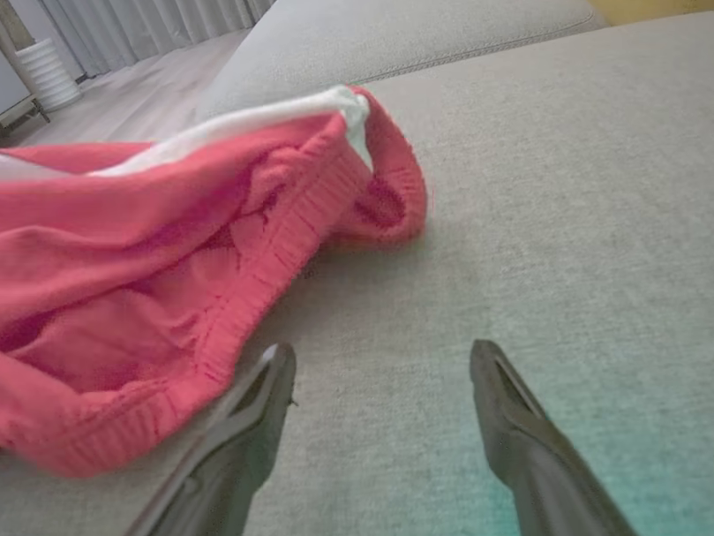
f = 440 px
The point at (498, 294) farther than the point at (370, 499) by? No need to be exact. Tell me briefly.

The point at (498, 294) sits 3 cm further back.

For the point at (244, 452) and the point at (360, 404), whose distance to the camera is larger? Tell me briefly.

The farther one is the point at (360, 404).

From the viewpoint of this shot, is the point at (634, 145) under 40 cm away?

yes

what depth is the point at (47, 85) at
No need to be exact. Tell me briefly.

285 cm or so.

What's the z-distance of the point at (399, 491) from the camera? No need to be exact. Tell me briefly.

Maybe 11 cm.

